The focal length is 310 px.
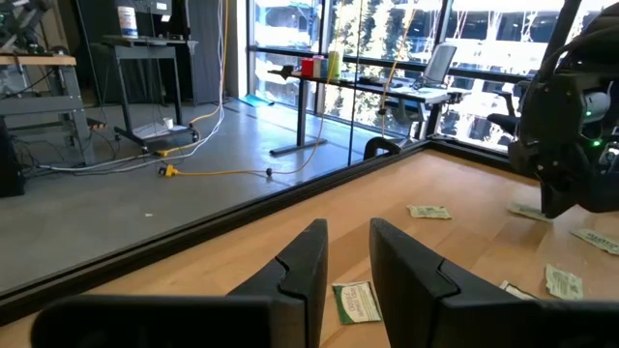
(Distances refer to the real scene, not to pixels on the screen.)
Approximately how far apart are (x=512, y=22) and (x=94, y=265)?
3294 mm

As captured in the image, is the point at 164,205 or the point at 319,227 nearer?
the point at 319,227

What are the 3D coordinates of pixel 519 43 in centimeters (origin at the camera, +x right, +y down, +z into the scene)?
(174.9, -113.2, 260.9)

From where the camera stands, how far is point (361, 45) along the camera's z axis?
11.790ft

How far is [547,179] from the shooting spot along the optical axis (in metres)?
0.434

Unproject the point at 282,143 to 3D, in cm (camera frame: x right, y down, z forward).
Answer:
(-31.3, -35.6, 332.7)

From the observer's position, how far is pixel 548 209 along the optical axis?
0.476 m

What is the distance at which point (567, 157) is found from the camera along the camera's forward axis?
400 mm

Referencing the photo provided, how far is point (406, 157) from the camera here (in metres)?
0.705

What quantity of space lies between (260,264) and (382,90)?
1897 mm

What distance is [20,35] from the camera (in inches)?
92.86

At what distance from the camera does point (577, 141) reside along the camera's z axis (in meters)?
0.378

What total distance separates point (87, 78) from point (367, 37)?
345.7 cm

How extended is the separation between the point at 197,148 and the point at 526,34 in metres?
3.070

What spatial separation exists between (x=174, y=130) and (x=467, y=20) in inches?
115.33

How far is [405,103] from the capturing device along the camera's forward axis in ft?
7.511

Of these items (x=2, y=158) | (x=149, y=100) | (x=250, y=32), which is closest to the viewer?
(x=2, y=158)

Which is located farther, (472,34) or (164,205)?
(472,34)

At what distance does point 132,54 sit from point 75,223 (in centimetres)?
156.4

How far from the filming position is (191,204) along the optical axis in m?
2.047

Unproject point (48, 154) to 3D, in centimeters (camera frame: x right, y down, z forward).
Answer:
(-217.7, -19.0, 255.4)

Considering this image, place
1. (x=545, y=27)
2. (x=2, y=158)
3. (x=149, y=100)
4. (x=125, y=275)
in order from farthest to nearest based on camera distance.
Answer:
1. (x=149, y=100)
2. (x=545, y=27)
3. (x=2, y=158)
4. (x=125, y=275)

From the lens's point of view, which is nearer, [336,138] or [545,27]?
[545,27]
